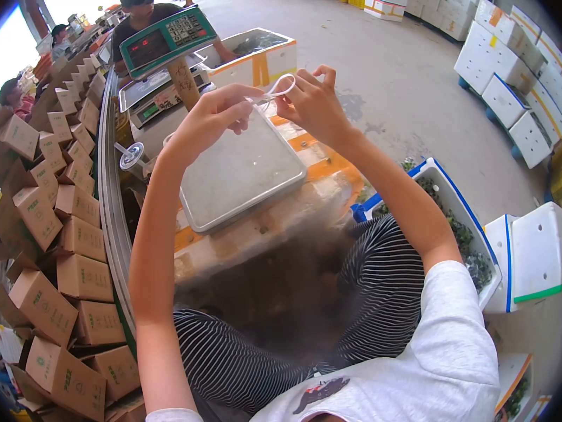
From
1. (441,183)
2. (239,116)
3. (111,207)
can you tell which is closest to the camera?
(239,116)

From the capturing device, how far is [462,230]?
1.594 feet

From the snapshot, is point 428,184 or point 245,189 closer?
point 245,189

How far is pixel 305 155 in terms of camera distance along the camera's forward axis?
0.581 m

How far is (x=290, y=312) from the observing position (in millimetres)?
493

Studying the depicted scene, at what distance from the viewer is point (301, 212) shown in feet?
1.748

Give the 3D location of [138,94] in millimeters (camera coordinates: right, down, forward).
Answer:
(-473, -391, 522)

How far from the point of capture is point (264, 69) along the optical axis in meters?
0.847

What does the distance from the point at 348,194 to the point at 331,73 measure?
0.361 metres

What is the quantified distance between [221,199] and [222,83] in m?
0.648

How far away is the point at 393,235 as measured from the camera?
0.312 meters

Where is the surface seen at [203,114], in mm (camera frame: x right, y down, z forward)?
(-89, -112, 220)

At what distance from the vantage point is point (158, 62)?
35.1 cm

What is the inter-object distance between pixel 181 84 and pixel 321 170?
46.3 cm

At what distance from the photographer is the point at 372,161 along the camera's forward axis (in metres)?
0.264

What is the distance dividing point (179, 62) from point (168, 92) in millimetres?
174

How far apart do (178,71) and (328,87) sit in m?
0.427

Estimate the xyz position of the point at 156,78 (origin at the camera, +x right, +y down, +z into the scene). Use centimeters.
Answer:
(-42.5, -45.9, 54.8)

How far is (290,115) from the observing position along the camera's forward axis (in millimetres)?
295

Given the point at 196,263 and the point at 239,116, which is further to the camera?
the point at 196,263

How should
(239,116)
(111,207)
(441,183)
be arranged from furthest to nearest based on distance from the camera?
1. (441,183)
2. (111,207)
3. (239,116)

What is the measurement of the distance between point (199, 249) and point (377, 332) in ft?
1.431
